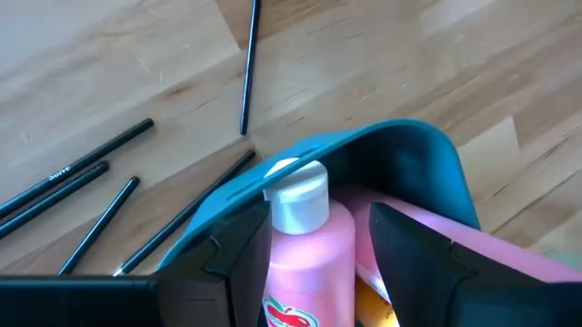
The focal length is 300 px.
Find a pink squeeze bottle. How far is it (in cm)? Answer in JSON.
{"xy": [310, 284], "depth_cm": 11.5}
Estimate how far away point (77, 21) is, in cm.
14.6
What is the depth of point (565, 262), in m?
0.280
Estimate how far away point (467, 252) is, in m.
0.066
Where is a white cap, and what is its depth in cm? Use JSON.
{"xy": [297, 195], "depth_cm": 11.1}
